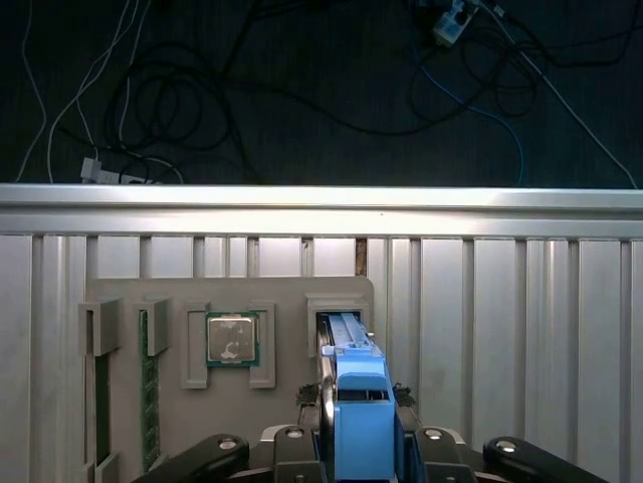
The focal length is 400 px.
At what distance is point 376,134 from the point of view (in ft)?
3.687

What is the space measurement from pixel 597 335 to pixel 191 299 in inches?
11.77

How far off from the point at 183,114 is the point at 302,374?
1028 mm

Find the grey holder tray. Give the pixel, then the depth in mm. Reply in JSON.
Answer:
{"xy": [285, 293], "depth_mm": 284}

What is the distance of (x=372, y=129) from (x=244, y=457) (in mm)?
1104

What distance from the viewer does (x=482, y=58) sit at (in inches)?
44.50

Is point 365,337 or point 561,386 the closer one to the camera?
point 365,337

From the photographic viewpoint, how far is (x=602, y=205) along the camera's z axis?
293mm

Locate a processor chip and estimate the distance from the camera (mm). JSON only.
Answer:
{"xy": [232, 338], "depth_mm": 270}

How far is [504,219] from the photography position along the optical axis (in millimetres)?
294

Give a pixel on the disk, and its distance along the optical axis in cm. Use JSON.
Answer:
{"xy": [354, 377], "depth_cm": 13.6}

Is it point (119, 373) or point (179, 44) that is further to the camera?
point (179, 44)

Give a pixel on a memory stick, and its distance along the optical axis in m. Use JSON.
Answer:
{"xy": [147, 403], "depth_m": 0.262}

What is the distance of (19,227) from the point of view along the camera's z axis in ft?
0.947

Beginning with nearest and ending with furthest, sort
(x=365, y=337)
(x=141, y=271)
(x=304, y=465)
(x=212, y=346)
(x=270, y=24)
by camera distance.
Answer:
(x=304, y=465) → (x=365, y=337) → (x=212, y=346) → (x=141, y=271) → (x=270, y=24)

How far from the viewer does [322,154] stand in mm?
1120

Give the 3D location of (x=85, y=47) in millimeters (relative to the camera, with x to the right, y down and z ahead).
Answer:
(-675, -569, 1127)

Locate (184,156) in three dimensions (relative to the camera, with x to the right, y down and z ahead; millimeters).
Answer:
(-386, -253, 1117)

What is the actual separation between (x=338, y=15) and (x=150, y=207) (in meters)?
1.049

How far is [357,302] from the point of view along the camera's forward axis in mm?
264

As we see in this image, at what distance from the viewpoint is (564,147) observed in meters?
1.134
